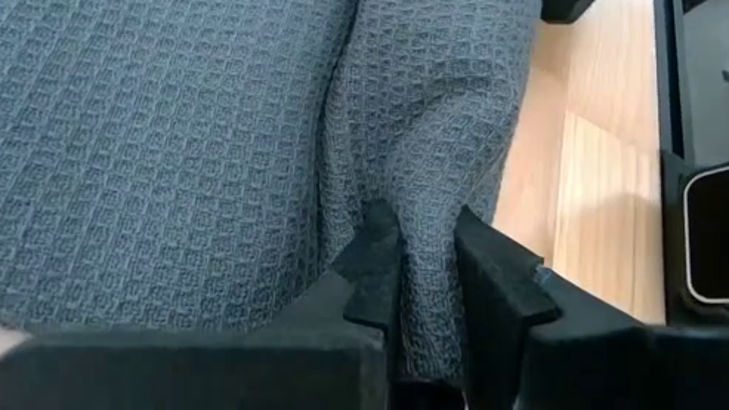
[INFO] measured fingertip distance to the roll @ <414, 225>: 0.7in
